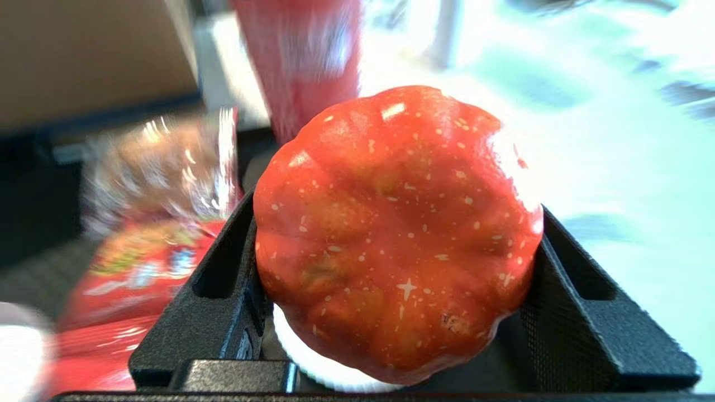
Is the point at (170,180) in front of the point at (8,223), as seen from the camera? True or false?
True.
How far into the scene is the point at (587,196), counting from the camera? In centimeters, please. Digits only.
29.1
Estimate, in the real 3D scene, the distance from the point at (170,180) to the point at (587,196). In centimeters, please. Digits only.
31.6
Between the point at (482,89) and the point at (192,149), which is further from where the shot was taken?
point at (482,89)
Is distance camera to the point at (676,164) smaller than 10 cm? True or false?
False.
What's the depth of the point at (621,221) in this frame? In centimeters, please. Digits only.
27.4
